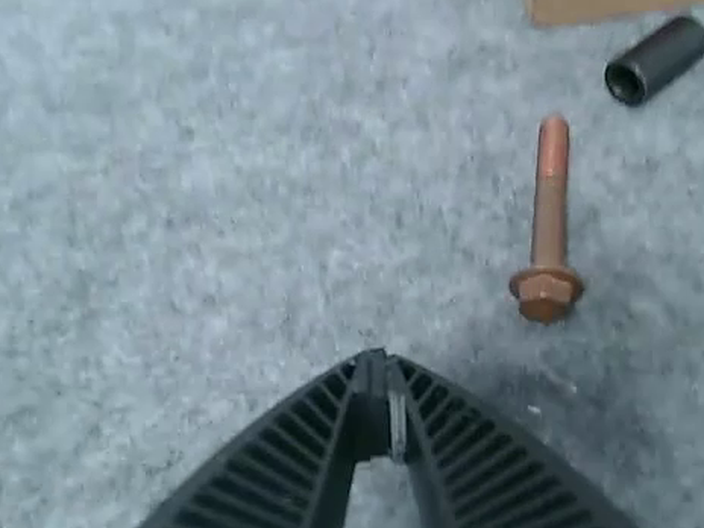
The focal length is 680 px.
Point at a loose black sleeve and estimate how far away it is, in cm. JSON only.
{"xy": [656, 59], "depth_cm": 22.9}
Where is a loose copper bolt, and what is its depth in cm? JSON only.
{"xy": [548, 222], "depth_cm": 20.4}
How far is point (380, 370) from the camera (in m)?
0.118
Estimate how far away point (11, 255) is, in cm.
21.9
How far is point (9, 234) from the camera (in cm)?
22.3
